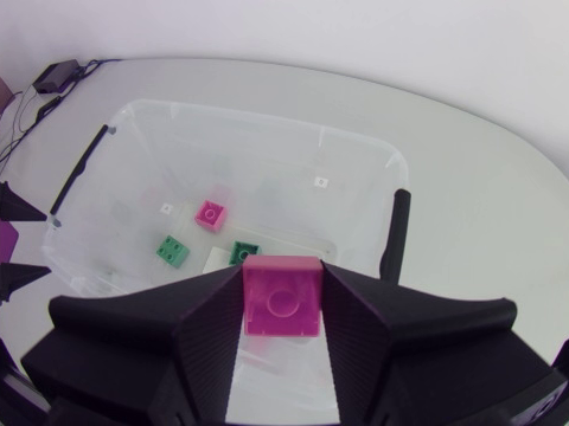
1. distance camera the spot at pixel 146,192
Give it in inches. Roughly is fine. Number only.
12
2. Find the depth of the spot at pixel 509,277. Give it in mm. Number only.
299
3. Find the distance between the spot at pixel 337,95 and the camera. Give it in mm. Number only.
466
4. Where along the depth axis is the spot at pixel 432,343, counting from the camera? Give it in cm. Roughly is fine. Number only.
4
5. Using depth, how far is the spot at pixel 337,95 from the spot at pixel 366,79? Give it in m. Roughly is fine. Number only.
0.09
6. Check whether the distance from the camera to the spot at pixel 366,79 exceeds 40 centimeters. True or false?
true
